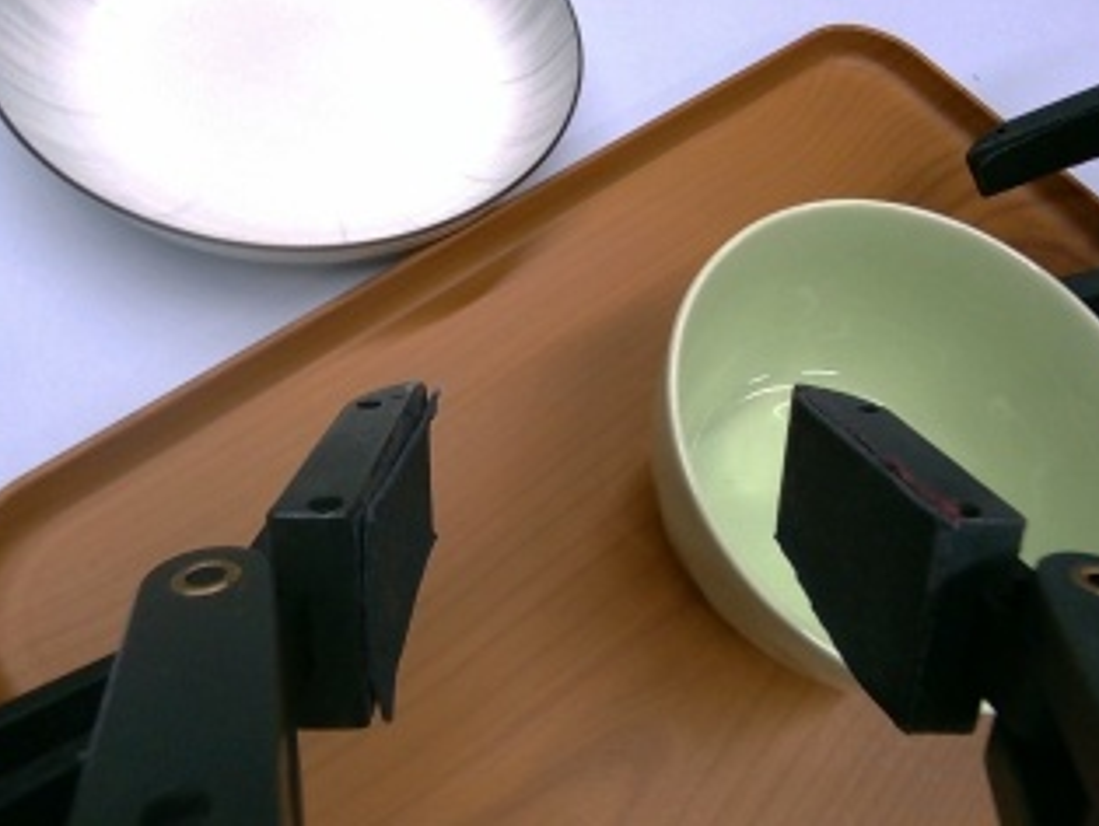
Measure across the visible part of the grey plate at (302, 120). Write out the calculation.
True span ≈ 15.8 cm
Edge pixels: (8, 124), (565, 124)
Span in the image = 565 - 8 = 557 px
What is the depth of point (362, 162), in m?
0.247
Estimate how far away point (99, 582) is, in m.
0.183
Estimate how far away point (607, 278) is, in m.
0.248
